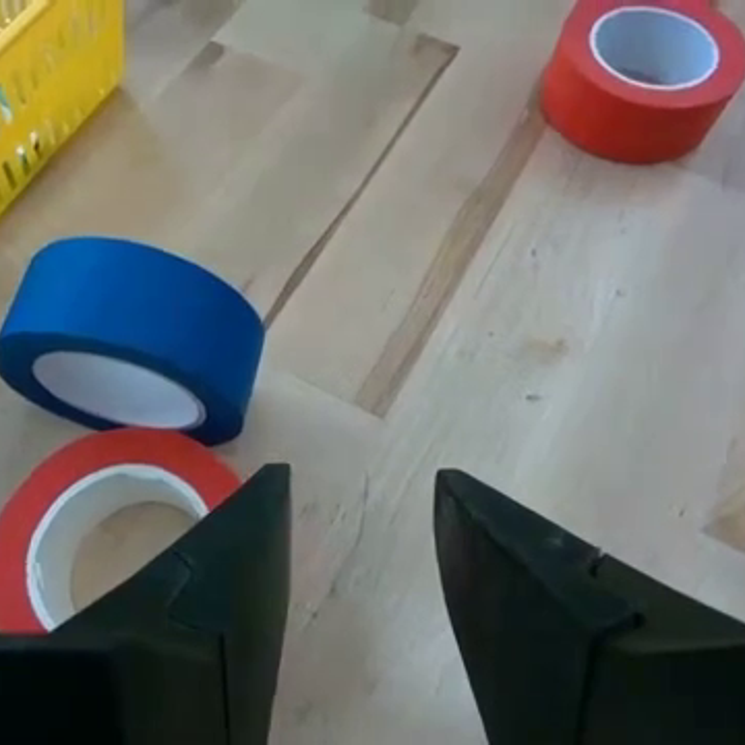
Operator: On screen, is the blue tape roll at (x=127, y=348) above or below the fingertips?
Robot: above
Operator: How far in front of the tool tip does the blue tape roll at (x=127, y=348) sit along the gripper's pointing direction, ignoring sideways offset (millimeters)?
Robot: 33
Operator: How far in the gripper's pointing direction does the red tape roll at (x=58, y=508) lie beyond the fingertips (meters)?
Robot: 0.038
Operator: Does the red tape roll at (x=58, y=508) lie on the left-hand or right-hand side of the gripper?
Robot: left
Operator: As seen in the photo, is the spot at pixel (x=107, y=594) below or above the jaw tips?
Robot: below
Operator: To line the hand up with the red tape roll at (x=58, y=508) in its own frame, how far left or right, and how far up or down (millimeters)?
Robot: 66 to the left, 25 down
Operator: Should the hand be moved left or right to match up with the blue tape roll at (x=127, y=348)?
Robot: left
